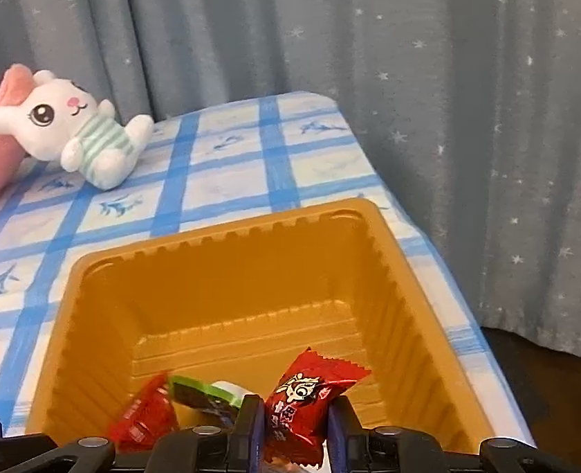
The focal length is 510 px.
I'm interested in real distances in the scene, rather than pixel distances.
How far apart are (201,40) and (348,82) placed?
0.824 feet

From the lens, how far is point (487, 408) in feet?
0.861

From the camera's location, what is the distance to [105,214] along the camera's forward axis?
0.521 m

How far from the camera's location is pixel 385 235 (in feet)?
1.011

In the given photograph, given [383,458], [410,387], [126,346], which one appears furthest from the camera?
[126,346]

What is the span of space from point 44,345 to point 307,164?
31.5 centimetres

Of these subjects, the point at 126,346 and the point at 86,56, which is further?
the point at 86,56

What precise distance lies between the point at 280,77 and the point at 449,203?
0.388 metres

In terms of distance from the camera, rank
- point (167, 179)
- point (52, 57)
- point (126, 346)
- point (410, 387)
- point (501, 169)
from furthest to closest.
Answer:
point (501, 169) → point (52, 57) → point (167, 179) → point (126, 346) → point (410, 387)

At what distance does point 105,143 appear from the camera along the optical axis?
0.544m

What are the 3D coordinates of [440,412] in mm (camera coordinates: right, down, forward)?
(65, 75, 209)

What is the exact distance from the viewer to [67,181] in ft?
2.037

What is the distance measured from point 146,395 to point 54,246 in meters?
0.301

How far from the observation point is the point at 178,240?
0.338 m

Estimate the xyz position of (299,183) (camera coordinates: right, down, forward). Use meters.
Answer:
(0.008, -0.051, 0.503)

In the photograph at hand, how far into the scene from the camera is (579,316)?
107.4 centimetres

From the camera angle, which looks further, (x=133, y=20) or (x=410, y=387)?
(x=133, y=20)

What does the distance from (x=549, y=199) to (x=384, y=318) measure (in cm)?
86.3

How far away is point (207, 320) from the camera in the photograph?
13.95 inches

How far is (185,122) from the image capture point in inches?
28.61

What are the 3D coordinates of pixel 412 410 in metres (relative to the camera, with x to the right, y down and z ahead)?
(0.060, 0.084, 0.239)

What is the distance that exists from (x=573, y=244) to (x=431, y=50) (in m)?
0.545

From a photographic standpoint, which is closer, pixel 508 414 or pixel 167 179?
pixel 508 414
